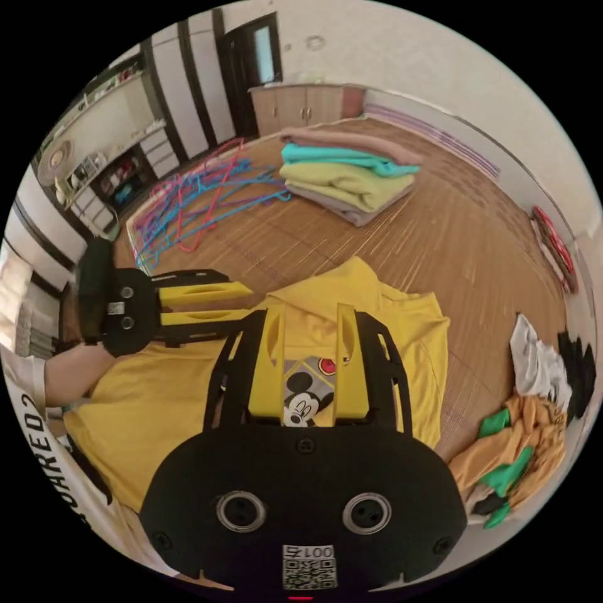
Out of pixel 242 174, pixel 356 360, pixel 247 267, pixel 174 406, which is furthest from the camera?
pixel 242 174

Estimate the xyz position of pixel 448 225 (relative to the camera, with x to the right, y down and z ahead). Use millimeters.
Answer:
(475, -263, 422)

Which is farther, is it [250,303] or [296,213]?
[296,213]

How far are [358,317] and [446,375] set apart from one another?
1.058 ft

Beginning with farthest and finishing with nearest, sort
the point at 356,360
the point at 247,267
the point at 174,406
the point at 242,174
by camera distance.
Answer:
the point at 242,174
the point at 247,267
the point at 174,406
the point at 356,360

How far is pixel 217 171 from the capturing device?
50.1 centimetres

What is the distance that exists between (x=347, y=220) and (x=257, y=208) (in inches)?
9.41

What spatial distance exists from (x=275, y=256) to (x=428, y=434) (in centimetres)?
45.4

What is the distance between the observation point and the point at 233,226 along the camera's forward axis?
0.400 m

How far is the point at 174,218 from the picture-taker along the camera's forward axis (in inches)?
16.40

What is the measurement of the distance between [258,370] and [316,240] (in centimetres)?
35.6

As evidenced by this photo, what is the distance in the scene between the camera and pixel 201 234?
39.0cm

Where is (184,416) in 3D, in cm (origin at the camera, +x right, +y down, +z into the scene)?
(-19.4, 18.1, 22.1)

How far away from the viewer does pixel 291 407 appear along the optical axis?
9.50 inches

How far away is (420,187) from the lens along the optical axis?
0.504 meters

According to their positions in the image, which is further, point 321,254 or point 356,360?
point 321,254

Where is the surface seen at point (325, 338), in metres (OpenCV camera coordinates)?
(0.037, 0.049, 0.273)

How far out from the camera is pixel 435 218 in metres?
0.430

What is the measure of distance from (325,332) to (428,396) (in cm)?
22.5

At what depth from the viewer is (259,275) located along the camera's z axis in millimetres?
344

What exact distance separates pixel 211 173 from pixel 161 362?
2.126 feet

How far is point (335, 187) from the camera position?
0.366 meters

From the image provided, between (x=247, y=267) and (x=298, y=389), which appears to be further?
(x=247, y=267)
